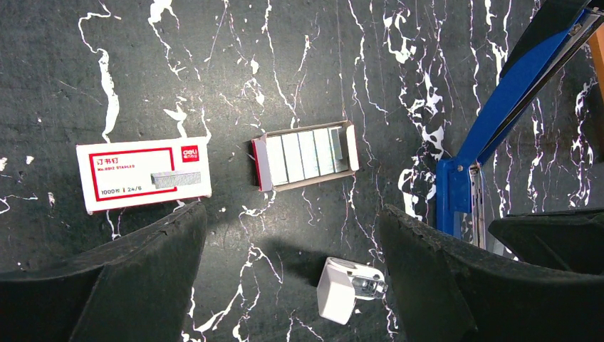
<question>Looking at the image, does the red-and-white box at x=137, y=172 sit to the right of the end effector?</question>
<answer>nope</answer>
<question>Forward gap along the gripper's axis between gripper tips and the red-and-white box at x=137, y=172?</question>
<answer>3.1 centimeters</answer>
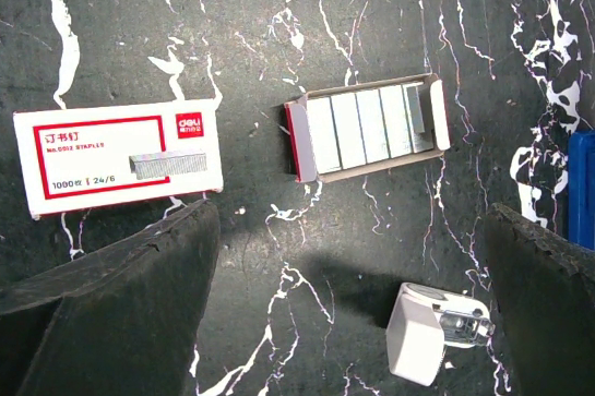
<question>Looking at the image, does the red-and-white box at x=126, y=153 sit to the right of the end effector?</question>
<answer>nope</answer>
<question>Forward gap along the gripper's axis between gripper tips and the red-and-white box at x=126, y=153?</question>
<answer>3.3 centimeters</answer>
